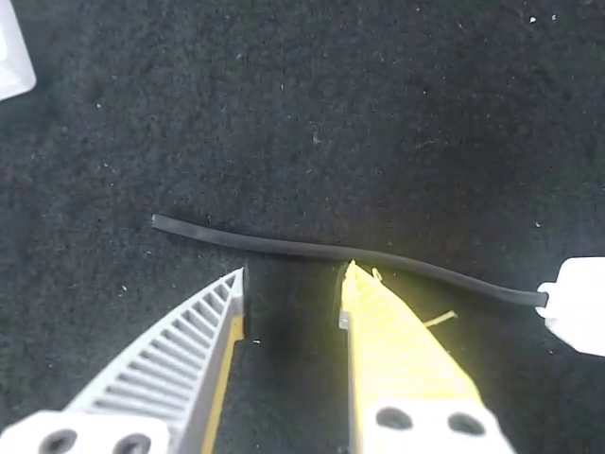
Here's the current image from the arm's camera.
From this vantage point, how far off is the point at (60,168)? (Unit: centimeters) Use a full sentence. In camera coordinates, the point at (60,168) has a depth of 14.1 cm.
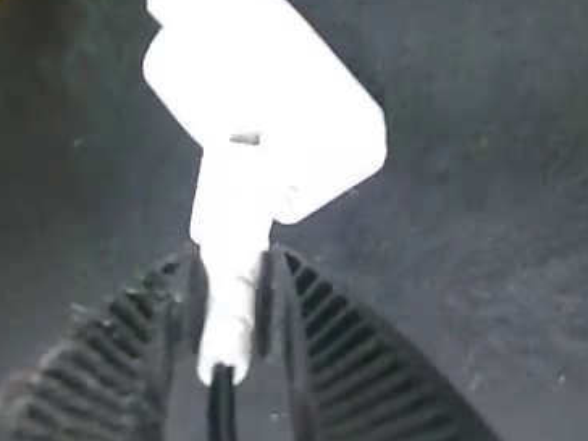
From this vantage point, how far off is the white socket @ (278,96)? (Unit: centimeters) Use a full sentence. In camera coordinates, the white socket @ (278,96) has a depth of 14.5 cm.
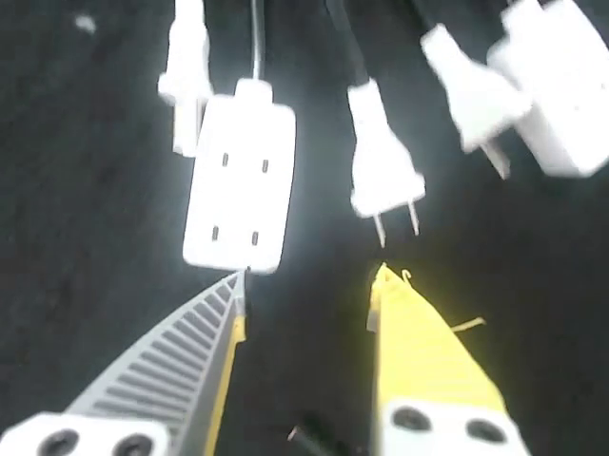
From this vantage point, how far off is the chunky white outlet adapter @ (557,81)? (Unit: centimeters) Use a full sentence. In camera coordinates, the chunky white outlet adapter @ (557,81) has a depth of 13.4 cm.
